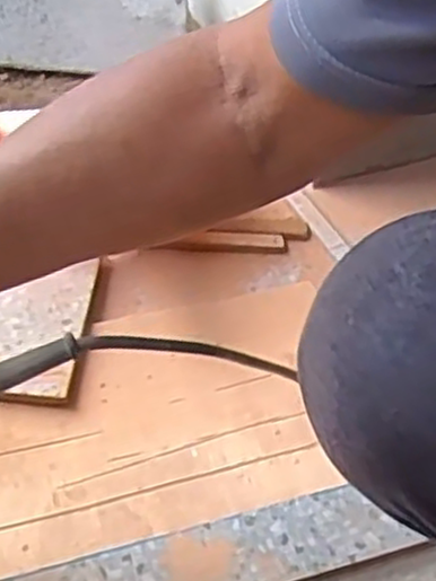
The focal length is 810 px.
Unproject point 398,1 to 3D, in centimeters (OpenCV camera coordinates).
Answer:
(6.4, -10.3, 28.5)

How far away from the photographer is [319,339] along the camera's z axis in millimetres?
325

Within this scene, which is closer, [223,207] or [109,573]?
[223,207]

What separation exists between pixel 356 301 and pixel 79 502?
0.326 m

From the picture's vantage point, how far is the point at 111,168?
0.374 meters

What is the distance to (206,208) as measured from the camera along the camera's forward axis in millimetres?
394

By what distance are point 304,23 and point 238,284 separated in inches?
15.87

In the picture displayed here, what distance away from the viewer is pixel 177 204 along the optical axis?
0.387 m

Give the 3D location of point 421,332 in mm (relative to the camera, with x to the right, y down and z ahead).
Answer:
(70, 14, 286)

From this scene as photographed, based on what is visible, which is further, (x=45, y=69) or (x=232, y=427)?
(x=45, y=69)

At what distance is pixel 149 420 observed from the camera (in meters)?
0.607

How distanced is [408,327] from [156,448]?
0.339 metres

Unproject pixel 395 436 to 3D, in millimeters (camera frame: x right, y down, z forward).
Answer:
(62, 50, 294)

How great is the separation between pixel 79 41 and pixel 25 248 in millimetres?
558

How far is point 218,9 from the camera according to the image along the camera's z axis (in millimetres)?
938

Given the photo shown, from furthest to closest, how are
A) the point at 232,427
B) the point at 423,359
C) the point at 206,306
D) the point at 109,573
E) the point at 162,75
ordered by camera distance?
the point at 206,306 > the point at 232,427 > the point at 109,573 > the point at 162,75 > the point at 423,359

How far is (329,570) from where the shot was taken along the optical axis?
1.619ft

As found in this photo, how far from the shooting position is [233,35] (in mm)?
371

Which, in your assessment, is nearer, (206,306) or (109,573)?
(109,573)

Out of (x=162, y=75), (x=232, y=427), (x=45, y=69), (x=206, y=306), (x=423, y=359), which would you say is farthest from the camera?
(x=45, y=69)

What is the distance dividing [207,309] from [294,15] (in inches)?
15.22

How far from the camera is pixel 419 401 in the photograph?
11.21 inches
